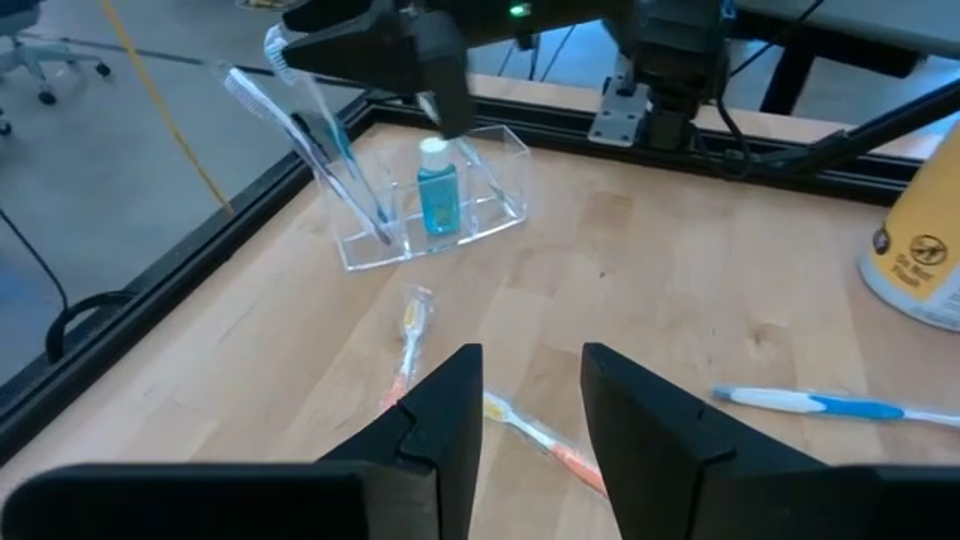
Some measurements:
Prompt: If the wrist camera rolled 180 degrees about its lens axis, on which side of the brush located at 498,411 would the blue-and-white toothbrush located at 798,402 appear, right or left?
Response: left

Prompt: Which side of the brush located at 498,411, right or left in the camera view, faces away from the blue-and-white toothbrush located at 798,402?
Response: left

